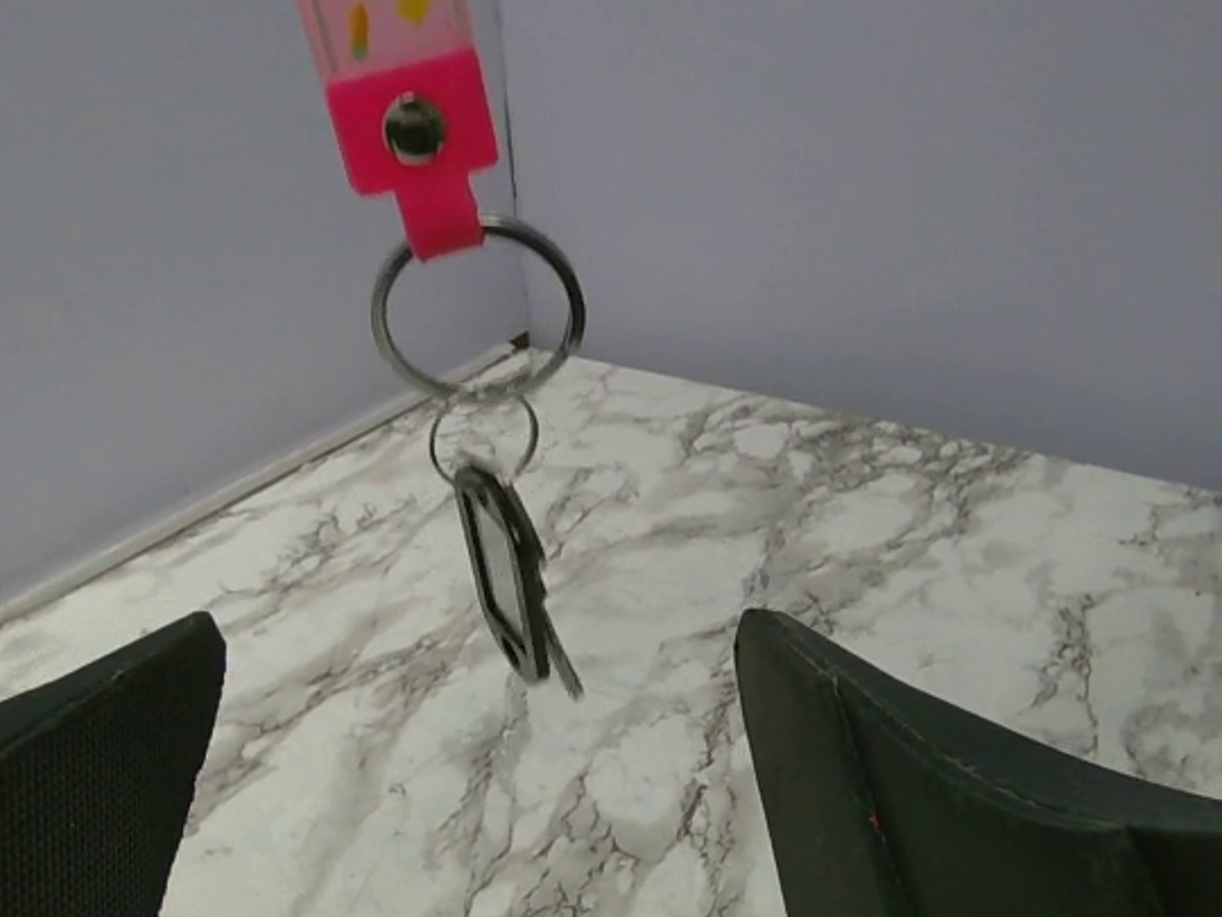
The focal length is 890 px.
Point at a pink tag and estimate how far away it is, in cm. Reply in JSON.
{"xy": [390, 28], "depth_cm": 9.7}
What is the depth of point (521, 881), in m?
0.35
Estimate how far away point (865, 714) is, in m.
0.10
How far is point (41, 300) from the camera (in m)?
0.53
